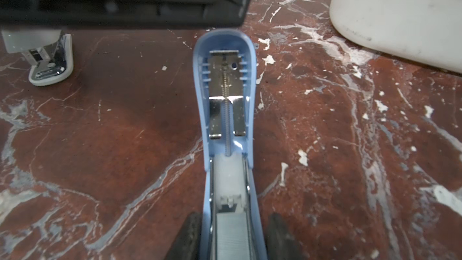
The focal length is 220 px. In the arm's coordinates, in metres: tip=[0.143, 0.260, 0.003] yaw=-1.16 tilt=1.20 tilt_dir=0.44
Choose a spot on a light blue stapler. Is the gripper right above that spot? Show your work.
Light blue stapler: at (226, 103)
Where the gripper would land: (228, 223)
Offset right in the image ≈ 0.001 m
Offset up in the image ≈ 0.040 m
Image right, in the arm's axes = (cos(yaw), sin(yaw)) = (cos(-1.16), sin(-1.16)) = (0.399, -0.917)
Image up, in the arm's axes = (-sin(yaw), cos(yaw)) = (0.917, 0.399)
Move = offset right × image right + offset up × image up = 0.001 × (0.399, -0.917) + 0.040 × (0.917, 0.399) = (0.037, 0.015) m
Goal = tip + move = (0.143, 0.260) + (0.037, 0.015) = (0.180, 0.275) m
Distance to move = √(0.037² + 0.015²) = 0.040 m
Lined up (within 0.02 m)? 0.040 ≥ 0.02, so no
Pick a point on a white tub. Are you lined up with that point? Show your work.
White tub: at (434, 8)
Where the gripper would land: (228, 223)
Offset right in the image ≈ 0.128 m
Offset up in the image ≈ 0.102 m
Image right, in the arm's axes = (cos(yaw), sin(yaw)) = (cos(-1.16), sin(-1.16)) = (0.399, -0.917)
Image up, in the arm's axes = (-sin(yaw), cos(yaw)) = (0.917, 0.399)
Move = offset right × image right + offset up × image up = 0.128 × (0.399, -0.917) + 0.102 × (0.917, 0.399) = (0.145, -0.077) m
Goal = tip + move = (0.143, 0.260) + (0.145, -0.077) = (0.288, 0.183) m
Distance to move = √(0.145² + (-0.077)²) = 0.164 m
Lined up (within 0.02 m)? 0.164 ≥ 0.02, so no
